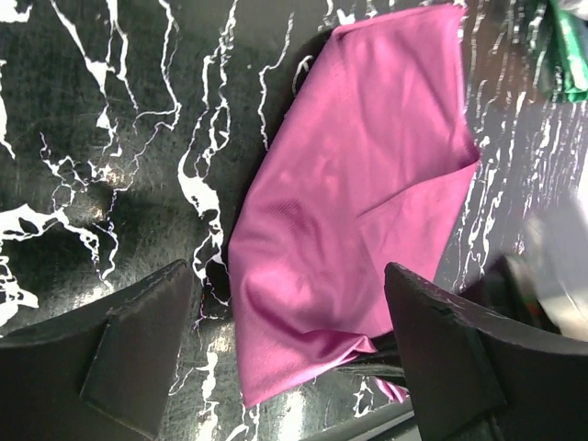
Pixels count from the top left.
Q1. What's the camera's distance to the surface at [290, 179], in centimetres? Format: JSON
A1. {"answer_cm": 21.7}

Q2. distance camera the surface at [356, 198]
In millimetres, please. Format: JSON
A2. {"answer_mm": 259}

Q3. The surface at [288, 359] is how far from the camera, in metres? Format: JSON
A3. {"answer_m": 0.192}

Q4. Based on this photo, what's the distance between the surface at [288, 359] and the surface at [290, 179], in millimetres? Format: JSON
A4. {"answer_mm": 103}

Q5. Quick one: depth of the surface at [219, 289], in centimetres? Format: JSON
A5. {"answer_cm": 20.5}

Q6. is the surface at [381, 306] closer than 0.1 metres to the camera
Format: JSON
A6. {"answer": false}

